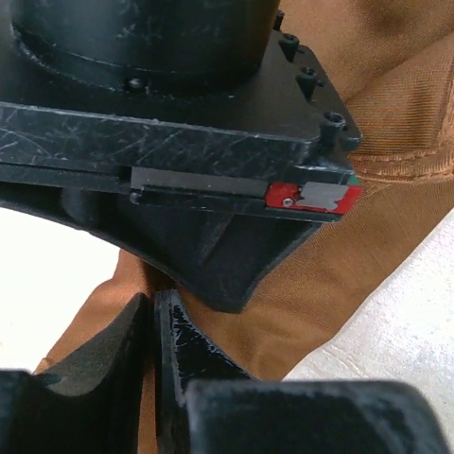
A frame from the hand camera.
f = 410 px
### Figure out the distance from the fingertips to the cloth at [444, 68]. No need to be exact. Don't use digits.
eleven centimetres

